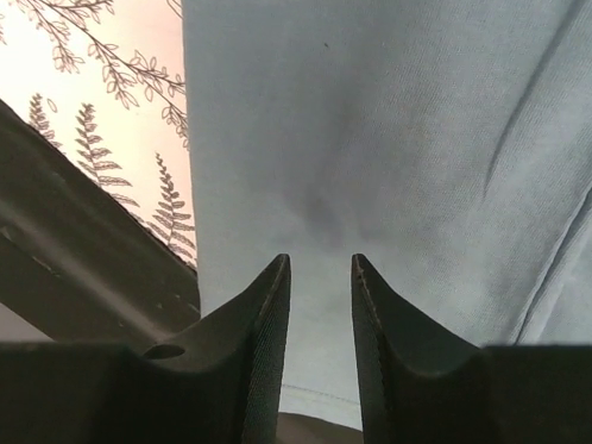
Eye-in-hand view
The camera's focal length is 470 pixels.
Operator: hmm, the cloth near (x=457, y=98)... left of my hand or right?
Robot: right
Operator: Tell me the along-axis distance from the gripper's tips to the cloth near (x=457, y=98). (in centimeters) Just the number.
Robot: 2.8
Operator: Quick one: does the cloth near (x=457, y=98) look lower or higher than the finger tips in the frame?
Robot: higher
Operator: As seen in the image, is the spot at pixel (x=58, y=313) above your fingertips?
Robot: no
